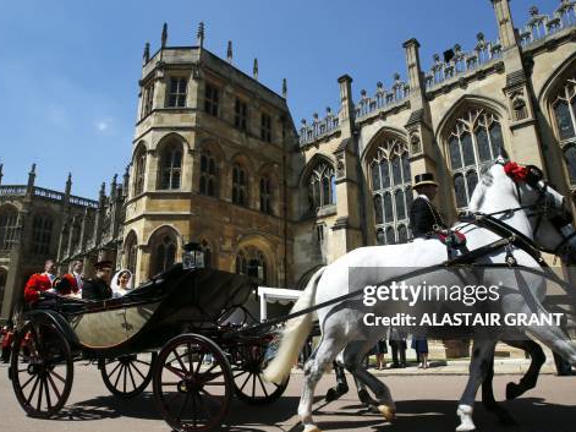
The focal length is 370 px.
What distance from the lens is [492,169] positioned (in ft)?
13.1

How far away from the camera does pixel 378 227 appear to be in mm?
18679

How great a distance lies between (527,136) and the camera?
1380cm

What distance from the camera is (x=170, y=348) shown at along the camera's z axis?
348 centimetres

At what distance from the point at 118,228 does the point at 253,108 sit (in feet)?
39.2

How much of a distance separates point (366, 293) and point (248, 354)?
2.15 metres

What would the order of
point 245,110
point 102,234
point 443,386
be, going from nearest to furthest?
1. point 443,386
2. point 245,110
3. point 102,234

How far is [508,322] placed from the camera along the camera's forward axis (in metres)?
3.09

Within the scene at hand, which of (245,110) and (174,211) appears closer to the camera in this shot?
(174,211)

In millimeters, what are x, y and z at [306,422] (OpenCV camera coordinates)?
(160, 1835, 3212)

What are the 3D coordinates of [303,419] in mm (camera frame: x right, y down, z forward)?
(139, 1811, 3228)

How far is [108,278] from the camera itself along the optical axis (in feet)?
17.2

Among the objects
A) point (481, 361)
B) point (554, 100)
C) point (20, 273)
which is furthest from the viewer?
point (20, 273)

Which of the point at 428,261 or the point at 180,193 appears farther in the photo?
the point at 180,193

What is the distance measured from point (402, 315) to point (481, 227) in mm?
1141

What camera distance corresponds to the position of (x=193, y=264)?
12.6 feet

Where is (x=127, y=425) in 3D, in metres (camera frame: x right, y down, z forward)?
(-1.65, 2.16, 3.69)

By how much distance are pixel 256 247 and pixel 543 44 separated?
49.7 feet

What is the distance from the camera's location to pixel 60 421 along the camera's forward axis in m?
3.87

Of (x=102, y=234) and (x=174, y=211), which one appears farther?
(x=102, y=234)

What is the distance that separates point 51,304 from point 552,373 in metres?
9.28

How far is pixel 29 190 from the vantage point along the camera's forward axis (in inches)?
1479

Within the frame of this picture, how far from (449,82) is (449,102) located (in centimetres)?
91
